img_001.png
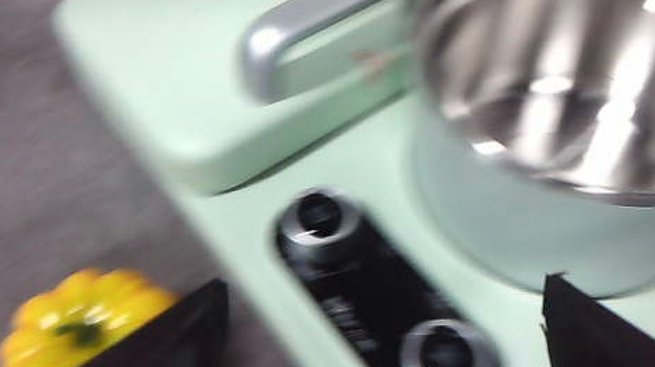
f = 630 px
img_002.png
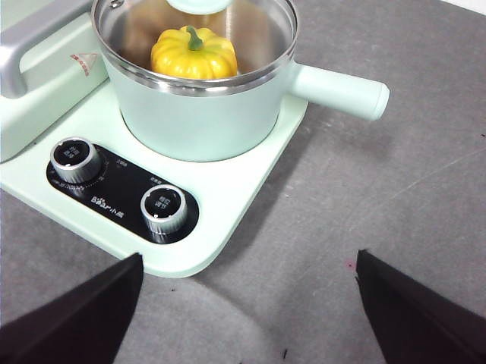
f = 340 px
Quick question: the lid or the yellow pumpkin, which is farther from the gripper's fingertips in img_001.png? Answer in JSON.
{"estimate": "lid"}
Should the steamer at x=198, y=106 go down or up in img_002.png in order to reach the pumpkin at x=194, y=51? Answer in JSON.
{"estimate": "up"}
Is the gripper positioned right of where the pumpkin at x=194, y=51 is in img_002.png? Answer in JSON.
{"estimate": true}
